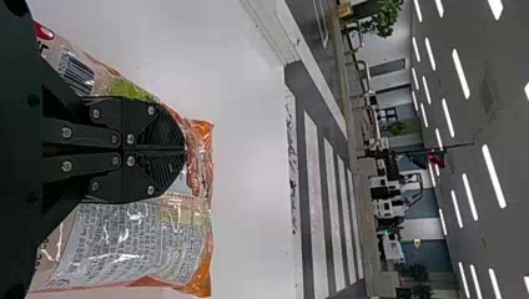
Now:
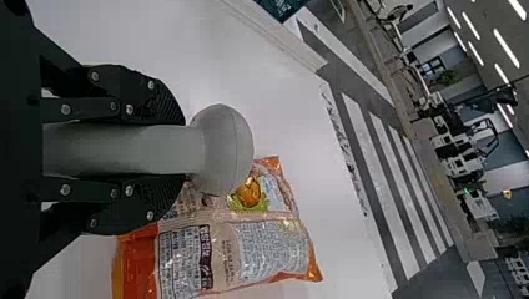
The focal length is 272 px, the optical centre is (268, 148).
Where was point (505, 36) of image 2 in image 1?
[450, 108]
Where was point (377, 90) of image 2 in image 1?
[337, 120]
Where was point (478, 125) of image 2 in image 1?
[410, 177]
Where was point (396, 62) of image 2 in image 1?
[359, 100]
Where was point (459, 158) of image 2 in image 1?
[388, 202]
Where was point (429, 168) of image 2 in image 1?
[362, 204]
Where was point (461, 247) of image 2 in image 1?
[368, 281]
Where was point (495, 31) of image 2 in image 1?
[443, 101]
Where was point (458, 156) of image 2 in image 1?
[387, 199]
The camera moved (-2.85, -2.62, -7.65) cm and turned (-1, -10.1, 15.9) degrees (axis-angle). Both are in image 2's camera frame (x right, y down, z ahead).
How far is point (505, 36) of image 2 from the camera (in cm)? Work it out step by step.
In image 1: (450, 108)
Lens distortion: small
Without the rotation = (450, 108) rotated by (1, 10.1, -15.9) degrees = (507, 34)
Shift in x = 507 − 505 = 2 px, too small to triangulate
Estimated depth ≈ 663.8 cm
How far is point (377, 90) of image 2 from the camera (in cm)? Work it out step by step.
In image 1: (337, 120)
Lens distortion: small
Without the rotation = (337, 120) rotated by (1, 10.1, -15.9) degrees = (379, 88)
Shift in x = 379 − 377 = 2 px, too small to triangulate
Estimated depth ≈ 544.9 cm
